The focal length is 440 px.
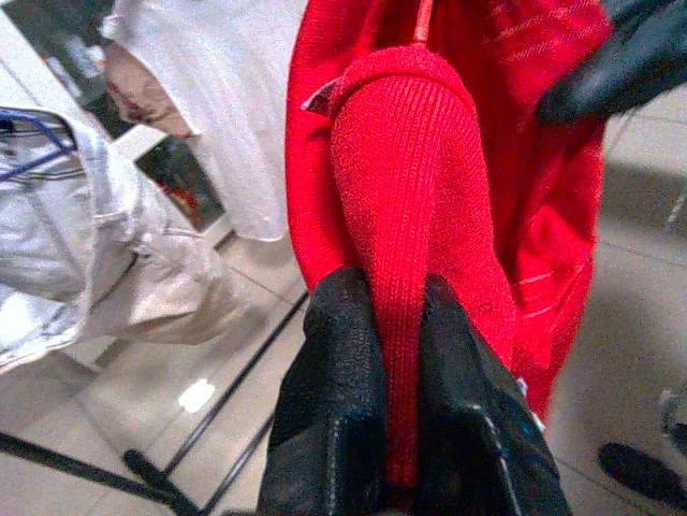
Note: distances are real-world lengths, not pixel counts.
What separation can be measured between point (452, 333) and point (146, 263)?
0.549 meters

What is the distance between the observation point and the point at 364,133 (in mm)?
86

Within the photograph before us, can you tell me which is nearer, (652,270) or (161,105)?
(161,105)

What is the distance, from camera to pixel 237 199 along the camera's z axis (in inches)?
32.56

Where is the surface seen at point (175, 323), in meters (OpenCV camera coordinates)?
(-0.249, 0.091, 0.632)

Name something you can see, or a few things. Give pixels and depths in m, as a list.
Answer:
- red cloth (402,248): 0.075 m

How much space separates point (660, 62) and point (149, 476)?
104.5cm

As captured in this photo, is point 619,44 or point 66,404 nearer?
point 619,44

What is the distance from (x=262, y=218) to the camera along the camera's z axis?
2.865 ft

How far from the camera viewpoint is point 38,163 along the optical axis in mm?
448

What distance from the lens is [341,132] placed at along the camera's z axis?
0.092 meters

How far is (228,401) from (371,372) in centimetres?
97.8

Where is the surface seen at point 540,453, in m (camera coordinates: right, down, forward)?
(0.026, 0.026, 0.059)

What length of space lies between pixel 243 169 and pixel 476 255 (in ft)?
2.428

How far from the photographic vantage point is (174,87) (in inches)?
26.62

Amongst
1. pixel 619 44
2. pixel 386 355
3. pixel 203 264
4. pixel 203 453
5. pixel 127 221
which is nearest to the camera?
pixel 386 355

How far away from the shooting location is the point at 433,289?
0.077 meters

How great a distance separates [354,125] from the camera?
0.289 ft
